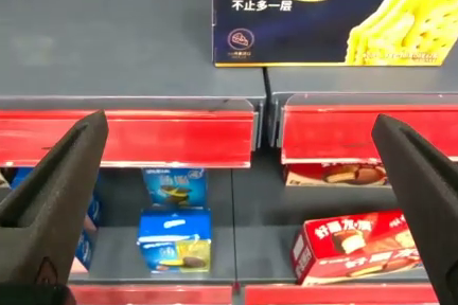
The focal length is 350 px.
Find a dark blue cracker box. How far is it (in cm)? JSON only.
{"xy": [173, 239], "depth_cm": 47.7}
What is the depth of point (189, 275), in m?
0.578
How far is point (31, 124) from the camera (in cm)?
22.8
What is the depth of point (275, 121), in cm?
23.6
